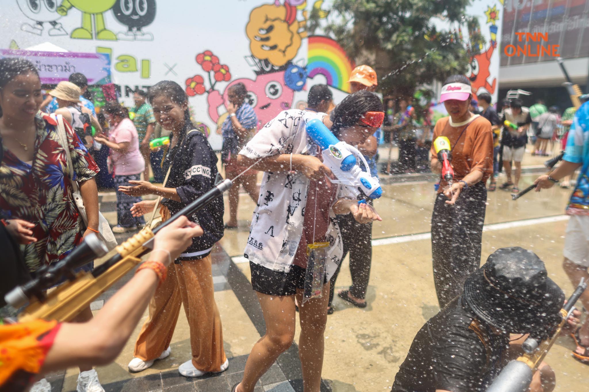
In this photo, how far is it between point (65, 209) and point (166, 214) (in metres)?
0.54

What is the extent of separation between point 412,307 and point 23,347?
3.11 m

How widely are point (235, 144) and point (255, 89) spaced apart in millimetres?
7153

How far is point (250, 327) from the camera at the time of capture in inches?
121

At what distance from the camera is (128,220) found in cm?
505

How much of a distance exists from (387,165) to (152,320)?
8.27 m

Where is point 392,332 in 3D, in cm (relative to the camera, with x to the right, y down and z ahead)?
(76, 105, 304)

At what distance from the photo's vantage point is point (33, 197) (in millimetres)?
1856

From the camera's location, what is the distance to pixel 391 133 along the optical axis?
9594 mm

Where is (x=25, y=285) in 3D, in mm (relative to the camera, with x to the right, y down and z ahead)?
(-683, 227, 1005)

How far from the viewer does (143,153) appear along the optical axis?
5941 millimetres

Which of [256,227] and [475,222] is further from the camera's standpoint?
[475,222]

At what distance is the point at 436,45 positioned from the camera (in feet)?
31.7

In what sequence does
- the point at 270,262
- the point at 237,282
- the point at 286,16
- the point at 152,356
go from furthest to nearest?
the point at 286,16, the point at 237,282, the point at 152,356, the point at 270,262

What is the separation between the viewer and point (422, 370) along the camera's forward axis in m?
1.65

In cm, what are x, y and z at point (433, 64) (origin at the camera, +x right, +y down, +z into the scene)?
(336, -319, 957)

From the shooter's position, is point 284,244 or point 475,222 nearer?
point 284,244

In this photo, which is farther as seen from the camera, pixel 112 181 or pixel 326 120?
pixel 112 181

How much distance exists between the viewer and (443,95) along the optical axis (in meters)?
3.06

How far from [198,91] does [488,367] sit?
10.5m

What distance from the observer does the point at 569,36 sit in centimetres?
1850

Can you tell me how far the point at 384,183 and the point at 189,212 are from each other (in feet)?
24.6

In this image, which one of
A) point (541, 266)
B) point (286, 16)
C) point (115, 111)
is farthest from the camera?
point (286, 16)
